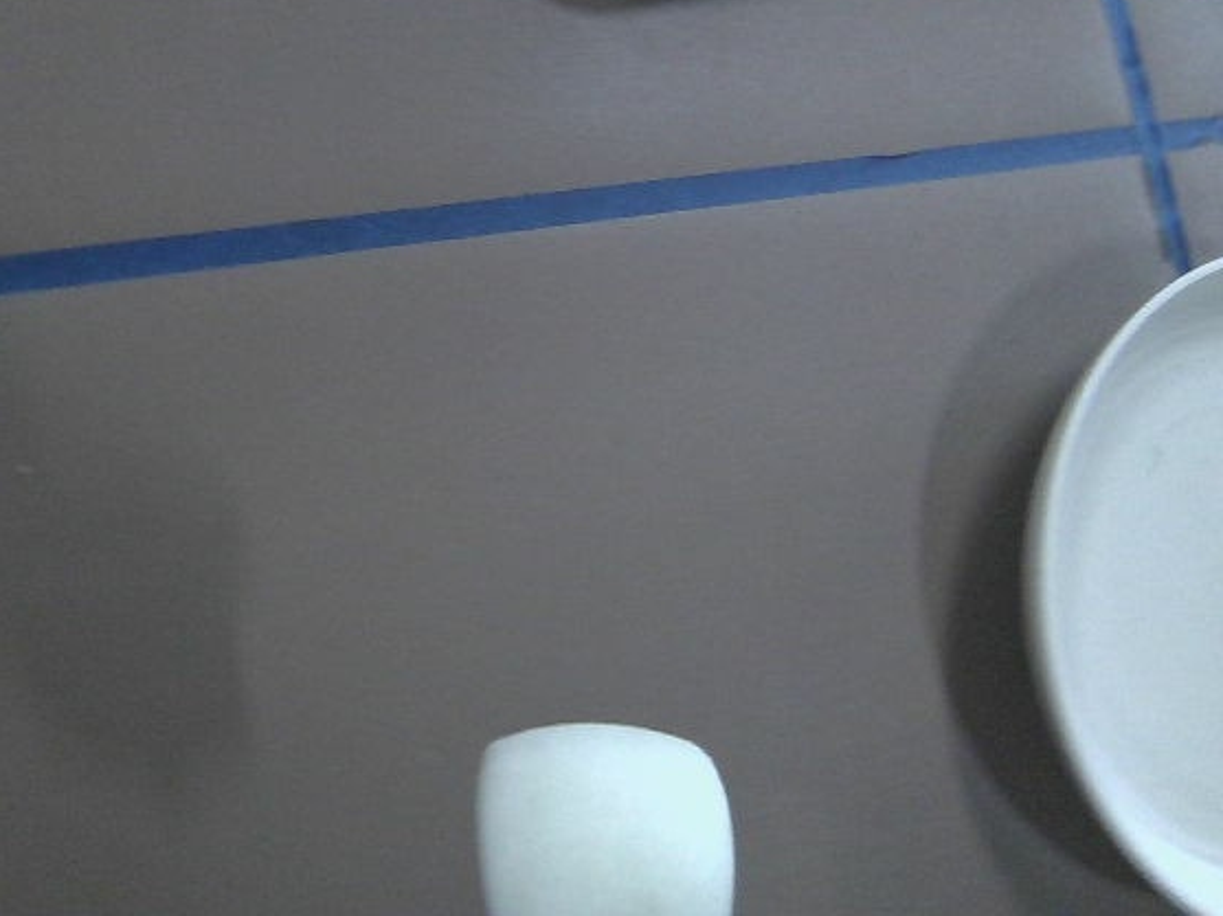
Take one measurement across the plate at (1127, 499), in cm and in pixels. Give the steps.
Actual span ≈ 14.3 cm
Edge pixels: (1124, 328), (1124, 849)
Apparent span = 849 - 328 = 521 px
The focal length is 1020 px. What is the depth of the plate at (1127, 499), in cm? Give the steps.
Distance from the camera = focal length × actual span / apparent span = 1020 × 14.3 / 521 = 28.0 cm
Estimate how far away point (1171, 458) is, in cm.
31.5
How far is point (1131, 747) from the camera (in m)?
0.295
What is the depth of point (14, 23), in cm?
26.1
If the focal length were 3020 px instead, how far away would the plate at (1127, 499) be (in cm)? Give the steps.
Distance from the camera = focal length × actual span / apparent span = 3020 × 14.3 / 521 = 82.9 cm
